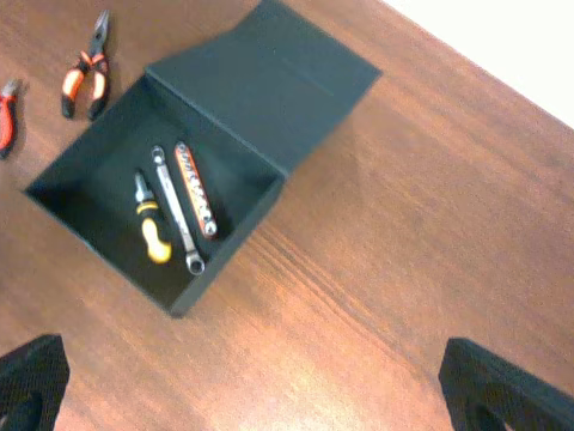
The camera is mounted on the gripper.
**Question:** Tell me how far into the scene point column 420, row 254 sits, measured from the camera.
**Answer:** 49.6 centimetres

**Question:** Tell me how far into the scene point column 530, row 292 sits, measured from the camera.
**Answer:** 50.5 centimetres

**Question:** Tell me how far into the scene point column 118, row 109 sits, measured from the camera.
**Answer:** 41.1 centimetres

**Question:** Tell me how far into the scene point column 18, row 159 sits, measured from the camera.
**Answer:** 44.9 centimetres

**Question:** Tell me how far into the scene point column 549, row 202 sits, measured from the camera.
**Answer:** 54.4 centimetres

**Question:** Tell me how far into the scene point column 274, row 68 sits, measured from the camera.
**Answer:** 52.0 centimetres

